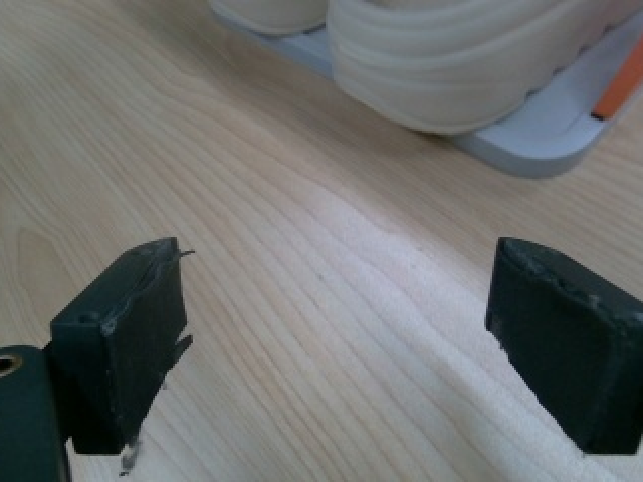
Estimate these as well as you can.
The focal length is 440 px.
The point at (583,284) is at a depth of 3.0 in.
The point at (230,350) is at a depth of 6.8 in.
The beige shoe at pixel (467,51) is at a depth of 5.9 in.
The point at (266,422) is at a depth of 6.1 in.
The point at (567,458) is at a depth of 5.3 in.
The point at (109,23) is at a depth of 11.9 in.
